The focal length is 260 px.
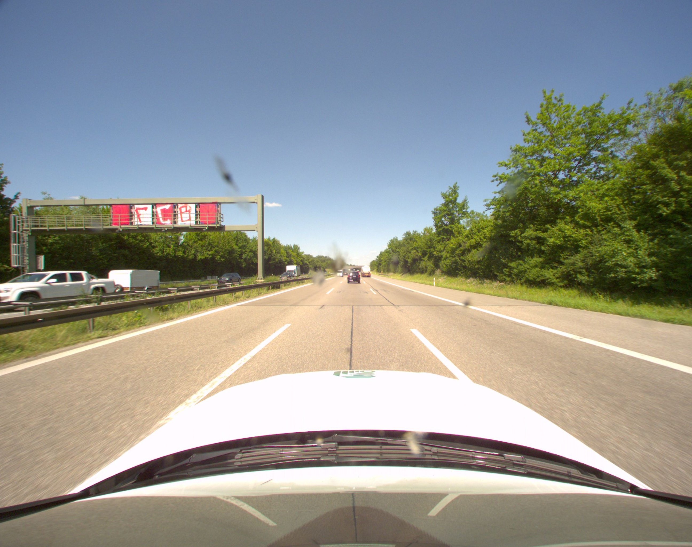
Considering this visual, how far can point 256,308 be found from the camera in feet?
34.5

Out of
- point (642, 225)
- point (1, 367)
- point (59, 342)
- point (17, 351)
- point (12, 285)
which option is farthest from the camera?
point (642, 225)

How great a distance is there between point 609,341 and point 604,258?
1169 centimetres

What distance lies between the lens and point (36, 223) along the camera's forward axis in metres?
22.0

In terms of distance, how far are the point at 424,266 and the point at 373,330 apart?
155 feet

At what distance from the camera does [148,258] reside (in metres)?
37.7

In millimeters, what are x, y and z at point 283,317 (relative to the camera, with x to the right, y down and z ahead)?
(-2252, 1488, 8645)

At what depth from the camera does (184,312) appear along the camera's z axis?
946cm

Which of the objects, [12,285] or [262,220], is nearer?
[12,285]

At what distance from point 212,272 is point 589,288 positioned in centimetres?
5934

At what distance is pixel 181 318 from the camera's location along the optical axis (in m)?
8.46

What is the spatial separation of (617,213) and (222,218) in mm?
27198

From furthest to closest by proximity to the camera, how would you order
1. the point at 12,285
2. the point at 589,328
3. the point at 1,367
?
the point at 12,285 → the point at 589,328 → the point at 1,367

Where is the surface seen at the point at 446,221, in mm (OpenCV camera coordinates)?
(17111, -8859, 46280)

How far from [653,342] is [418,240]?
54.5m

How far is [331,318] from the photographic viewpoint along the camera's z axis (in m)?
8.31

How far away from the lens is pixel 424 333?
6.27 meters

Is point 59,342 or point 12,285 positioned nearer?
point 59,342

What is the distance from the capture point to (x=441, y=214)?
138ft

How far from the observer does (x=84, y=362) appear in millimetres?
4414

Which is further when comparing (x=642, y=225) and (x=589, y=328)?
(x=642, y=225)

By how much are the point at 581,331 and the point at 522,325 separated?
48.8 inches

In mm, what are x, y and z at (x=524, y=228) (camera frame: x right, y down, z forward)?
(14453, -3554, 21570)
